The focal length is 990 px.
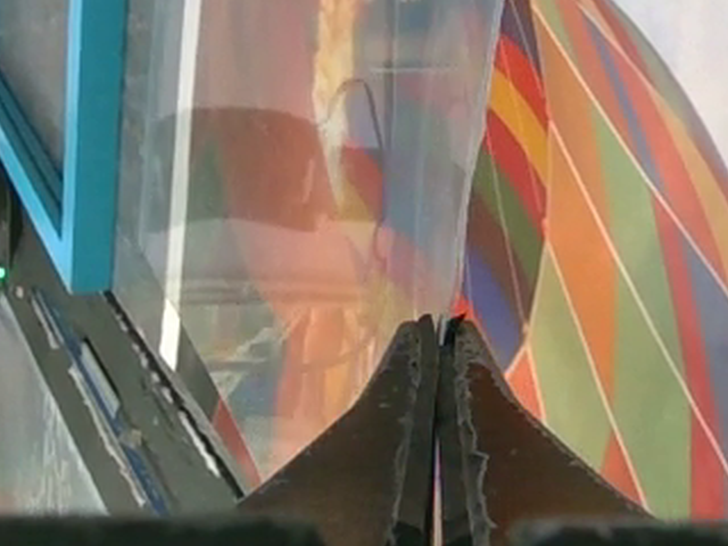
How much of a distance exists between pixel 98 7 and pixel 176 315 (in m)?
0.144

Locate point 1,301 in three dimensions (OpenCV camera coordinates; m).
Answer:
(-0.272, 0.021, 0.770)

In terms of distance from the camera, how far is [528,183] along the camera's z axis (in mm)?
201

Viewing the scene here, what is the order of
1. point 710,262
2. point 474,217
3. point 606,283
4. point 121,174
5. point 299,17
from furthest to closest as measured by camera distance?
point 121,174 → point 299,17 → point 474,217 → point 606,283 → point 710,262

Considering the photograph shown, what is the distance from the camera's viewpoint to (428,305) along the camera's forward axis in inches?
9.45

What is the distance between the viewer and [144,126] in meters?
0.437

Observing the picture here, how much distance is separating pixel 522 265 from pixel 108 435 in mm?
370

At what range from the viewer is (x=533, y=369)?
8.10 inches

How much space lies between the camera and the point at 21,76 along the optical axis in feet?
2.162

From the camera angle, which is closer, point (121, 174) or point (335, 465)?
point (335, 465)

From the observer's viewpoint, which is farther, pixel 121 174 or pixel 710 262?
pixel 121 174

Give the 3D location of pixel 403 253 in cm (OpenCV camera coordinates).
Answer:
(1.1, -0.5, 24.8)

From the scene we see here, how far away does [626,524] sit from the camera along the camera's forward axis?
3.4cm

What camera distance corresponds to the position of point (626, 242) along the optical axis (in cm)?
17.8

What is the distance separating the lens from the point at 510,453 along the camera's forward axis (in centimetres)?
9.2

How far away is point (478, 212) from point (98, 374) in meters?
0.374

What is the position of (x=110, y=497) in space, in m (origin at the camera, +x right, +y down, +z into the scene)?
(-0.130, 0.116, 0.529)

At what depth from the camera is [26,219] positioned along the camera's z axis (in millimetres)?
677

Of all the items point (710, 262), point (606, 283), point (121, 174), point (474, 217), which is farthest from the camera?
point (121, 174)

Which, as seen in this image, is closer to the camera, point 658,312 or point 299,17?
point 658,312

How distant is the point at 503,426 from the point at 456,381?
0.055 ft

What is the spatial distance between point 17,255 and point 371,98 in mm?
505

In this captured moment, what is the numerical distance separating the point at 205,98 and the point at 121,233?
14.9 centimetres
